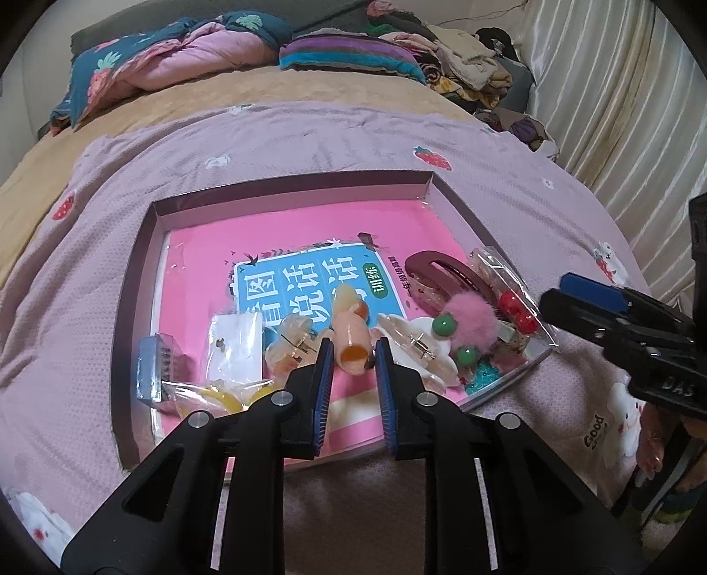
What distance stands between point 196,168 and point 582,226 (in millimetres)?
616

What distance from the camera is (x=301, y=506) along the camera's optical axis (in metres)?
0.12

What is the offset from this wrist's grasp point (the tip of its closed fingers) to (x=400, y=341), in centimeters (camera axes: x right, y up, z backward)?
(2.8, 0.0, -2.4)

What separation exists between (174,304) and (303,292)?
10.6cm

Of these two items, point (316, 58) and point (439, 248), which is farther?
point (316, 58)

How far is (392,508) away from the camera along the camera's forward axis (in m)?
0.12

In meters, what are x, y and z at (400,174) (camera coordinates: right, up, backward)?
(0.051, 0.117, -0.277)

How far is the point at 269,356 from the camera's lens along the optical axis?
0.15m

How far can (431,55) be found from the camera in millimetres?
1109

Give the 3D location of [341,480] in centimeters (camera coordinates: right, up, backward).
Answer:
(-0.7, -11.6, -12.9)

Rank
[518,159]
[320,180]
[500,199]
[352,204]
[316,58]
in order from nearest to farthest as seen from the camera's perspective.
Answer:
[320,180] → [352,204] → [500,199] → [518,159] → [316,58]

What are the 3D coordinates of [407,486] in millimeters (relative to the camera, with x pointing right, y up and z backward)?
(33, -125, -130)

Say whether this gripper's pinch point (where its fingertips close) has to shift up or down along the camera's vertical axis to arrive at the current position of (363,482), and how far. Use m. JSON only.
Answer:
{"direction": "down", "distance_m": 0.084}

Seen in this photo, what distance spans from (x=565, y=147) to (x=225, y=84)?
1.80m

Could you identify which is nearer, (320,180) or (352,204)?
(320,180)

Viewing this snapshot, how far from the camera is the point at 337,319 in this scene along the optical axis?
6.21 inches

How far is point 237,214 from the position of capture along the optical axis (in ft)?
0.80

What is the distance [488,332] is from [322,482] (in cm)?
13.3

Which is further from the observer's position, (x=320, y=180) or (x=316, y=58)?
(x=316, y=58)

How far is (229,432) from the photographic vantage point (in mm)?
66

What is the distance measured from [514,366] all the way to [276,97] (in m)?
0.69

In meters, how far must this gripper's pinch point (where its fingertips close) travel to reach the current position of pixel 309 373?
0.04

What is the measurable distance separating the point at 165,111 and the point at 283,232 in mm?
631

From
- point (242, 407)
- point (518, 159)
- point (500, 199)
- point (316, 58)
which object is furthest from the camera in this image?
point (316, 58)

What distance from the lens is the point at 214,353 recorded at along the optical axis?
0.501ft

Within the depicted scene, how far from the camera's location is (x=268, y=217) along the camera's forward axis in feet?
0.82

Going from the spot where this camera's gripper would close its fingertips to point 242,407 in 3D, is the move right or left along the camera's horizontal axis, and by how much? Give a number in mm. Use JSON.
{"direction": "left", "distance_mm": 56}
